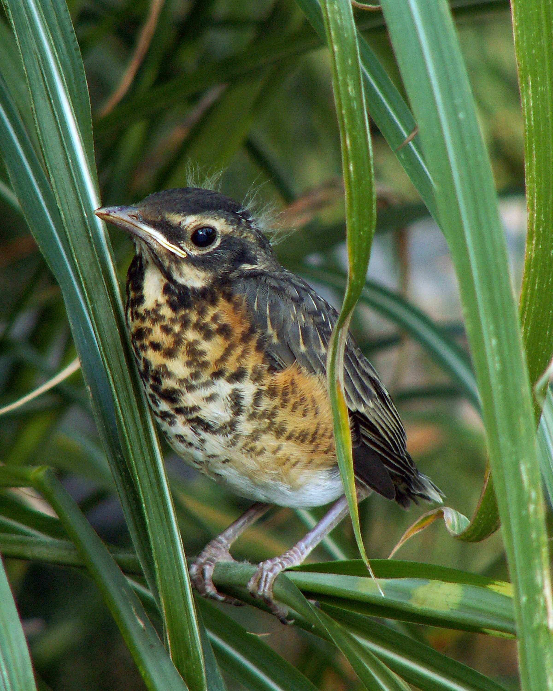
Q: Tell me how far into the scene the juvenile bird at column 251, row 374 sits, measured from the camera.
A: 32.8 centimeters.
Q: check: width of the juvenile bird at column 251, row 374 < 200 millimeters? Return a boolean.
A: true
